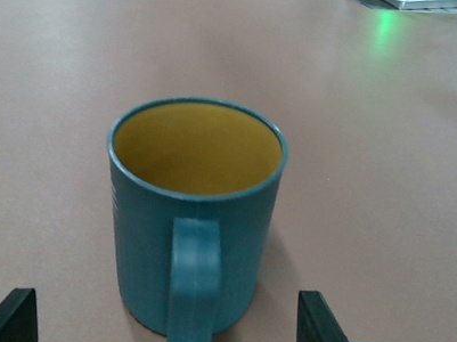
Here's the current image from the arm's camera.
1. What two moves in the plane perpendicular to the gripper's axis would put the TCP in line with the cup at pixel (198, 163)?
Shift 1.2 cm to the right and 3.7 cm up.
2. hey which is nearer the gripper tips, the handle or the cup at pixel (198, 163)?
My pick is the handle.
